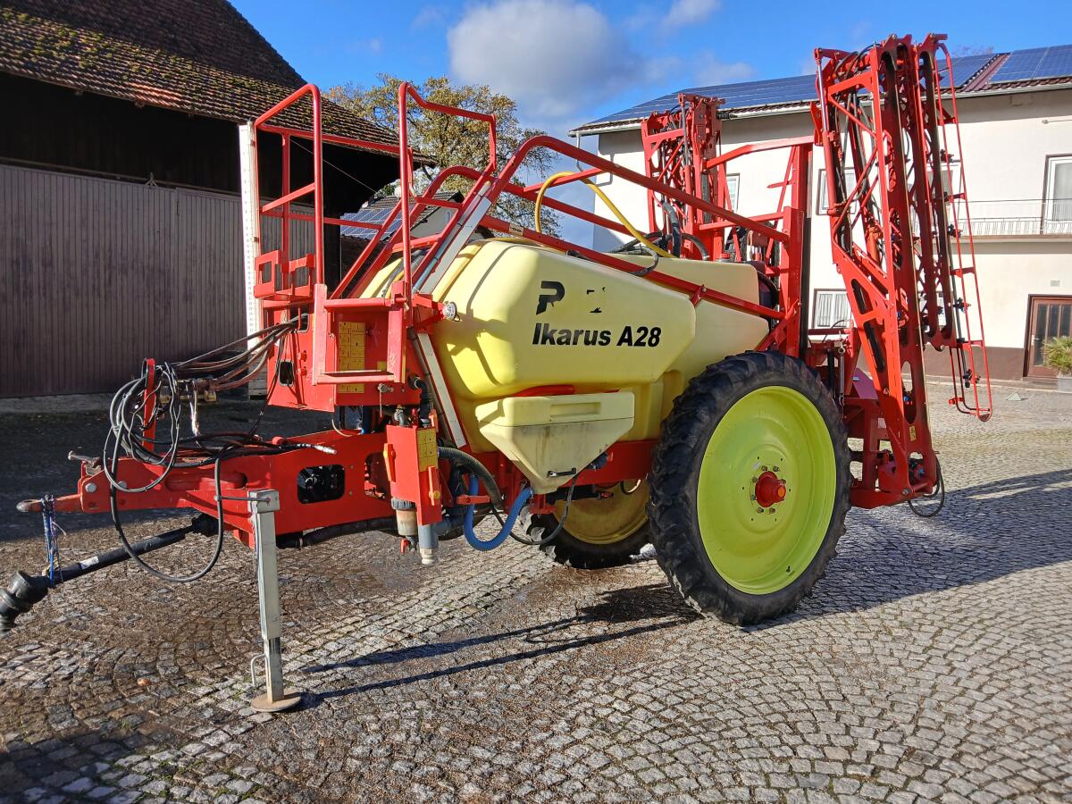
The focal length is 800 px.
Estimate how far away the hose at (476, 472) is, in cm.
410.7
